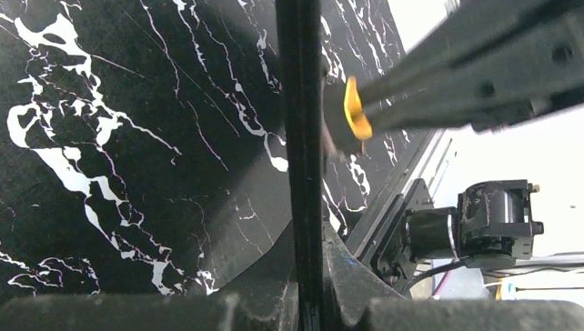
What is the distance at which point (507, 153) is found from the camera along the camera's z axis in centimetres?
67.3

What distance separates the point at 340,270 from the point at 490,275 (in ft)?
2.49

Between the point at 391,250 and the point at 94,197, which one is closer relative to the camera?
the point at 94,197

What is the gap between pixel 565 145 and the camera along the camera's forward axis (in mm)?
619

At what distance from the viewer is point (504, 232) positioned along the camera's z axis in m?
0.37

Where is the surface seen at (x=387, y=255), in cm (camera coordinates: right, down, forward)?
(10.7, 10.1, 43.1)

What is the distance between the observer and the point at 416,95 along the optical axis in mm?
179

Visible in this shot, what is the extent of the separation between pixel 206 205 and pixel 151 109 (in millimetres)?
68

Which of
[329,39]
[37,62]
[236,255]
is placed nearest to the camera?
[37,62]

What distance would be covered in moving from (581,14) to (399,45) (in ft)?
1.62

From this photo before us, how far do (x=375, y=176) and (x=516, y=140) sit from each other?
0.35 m

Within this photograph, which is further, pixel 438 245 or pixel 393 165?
pixel 393 165

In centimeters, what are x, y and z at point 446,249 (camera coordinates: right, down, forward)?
(17.8, 9.7, 43.8)

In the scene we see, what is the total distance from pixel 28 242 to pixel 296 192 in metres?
0.17

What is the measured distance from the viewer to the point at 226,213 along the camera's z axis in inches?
10.76

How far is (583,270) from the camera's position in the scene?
0.67 meters

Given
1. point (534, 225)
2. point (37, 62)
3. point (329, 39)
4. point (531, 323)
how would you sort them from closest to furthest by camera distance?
point (531, 323) → point (37, 62) → point (534, 225) → point (329, 39)

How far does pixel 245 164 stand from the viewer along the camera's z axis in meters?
0.30

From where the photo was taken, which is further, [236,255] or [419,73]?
[236,255]

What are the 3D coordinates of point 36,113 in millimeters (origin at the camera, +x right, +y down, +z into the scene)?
(-121, -25, 195)

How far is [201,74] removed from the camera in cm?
28.0

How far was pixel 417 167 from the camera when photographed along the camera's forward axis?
1.869 ft
